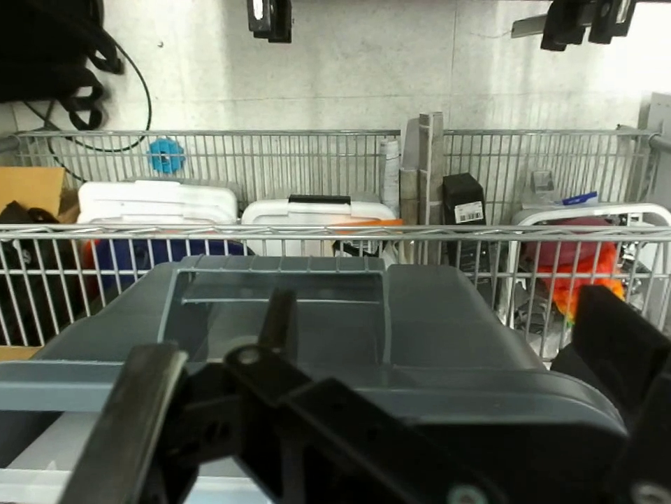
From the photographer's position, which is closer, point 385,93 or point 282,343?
point 282,343

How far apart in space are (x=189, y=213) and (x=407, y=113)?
56.9 cm

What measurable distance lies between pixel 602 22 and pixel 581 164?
2.787 ft

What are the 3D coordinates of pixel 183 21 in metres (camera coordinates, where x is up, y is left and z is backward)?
(0.511, 0.336, -1.145)

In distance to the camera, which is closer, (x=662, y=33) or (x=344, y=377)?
(x=344, y=377)

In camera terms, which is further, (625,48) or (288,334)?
(625,48)

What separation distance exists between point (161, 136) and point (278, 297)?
114.4 cm

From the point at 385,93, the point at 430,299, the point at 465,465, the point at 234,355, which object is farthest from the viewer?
the point at 385,93

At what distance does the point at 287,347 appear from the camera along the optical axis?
0.13 metres

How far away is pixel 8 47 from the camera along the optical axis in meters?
0.95

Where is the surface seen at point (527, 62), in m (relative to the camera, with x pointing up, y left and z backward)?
(0.428, -0.434, -1.151)

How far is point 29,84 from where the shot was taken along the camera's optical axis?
1.02 metres

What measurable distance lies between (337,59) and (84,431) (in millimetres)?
1005

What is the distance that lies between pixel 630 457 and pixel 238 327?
304 mm

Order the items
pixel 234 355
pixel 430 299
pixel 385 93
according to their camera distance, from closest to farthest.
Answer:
pixel 234 355 → pixel 430 299 → pixel 385 93

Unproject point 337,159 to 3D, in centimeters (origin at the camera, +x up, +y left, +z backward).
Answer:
(21.9, -0.4, -121.1)

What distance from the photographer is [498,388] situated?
10.48 inches

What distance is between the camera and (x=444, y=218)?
3.550ft

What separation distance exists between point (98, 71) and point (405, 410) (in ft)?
3.71

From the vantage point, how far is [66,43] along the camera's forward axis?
41.30 inches

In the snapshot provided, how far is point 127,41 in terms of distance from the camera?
1.16 metres

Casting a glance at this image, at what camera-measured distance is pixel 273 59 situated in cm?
117.4

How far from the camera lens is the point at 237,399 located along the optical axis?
114mm
